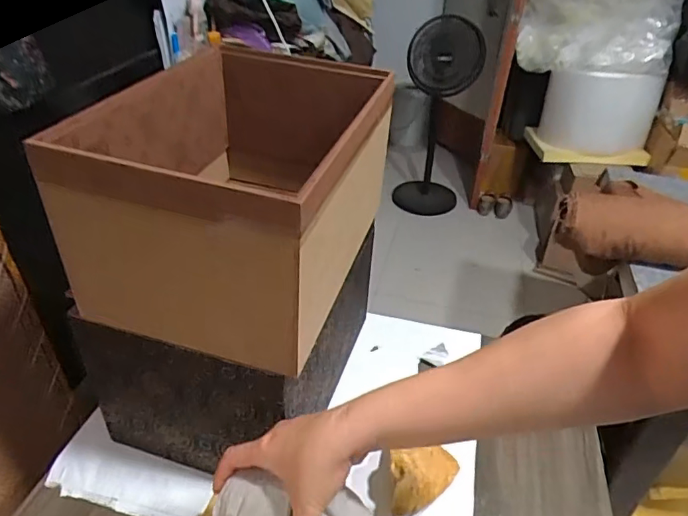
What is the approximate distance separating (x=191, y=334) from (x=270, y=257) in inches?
5.96

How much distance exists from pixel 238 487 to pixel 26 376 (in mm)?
503

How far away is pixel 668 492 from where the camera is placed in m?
1.242

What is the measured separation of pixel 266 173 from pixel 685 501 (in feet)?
4.296

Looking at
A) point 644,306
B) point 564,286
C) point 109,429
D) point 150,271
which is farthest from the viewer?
point 564,286

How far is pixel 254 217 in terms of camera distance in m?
0.393

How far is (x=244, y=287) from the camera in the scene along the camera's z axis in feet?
1.485

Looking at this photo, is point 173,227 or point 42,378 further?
point 42,378

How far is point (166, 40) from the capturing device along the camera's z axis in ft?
3.491

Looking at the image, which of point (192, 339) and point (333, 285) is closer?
point (192, 339)

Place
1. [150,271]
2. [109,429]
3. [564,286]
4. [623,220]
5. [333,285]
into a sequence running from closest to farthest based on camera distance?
[150,271], [333,285], [109,429], [623,220], [564,286]

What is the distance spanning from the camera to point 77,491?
2.085 ft

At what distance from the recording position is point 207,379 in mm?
545

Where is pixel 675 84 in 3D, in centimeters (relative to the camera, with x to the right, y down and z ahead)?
(154.5, -80.7, 238.0)

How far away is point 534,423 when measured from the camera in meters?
0.368

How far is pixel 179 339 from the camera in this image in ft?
1.705

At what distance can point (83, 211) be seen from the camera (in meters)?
0.458

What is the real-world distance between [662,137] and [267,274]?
260.5cm

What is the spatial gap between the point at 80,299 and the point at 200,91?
0.286 meters

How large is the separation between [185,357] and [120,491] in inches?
9.42

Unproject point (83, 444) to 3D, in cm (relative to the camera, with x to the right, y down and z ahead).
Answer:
(-34.8, 24.9, 68.4)

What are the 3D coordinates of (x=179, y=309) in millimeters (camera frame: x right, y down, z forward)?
(-160, 50, 496)
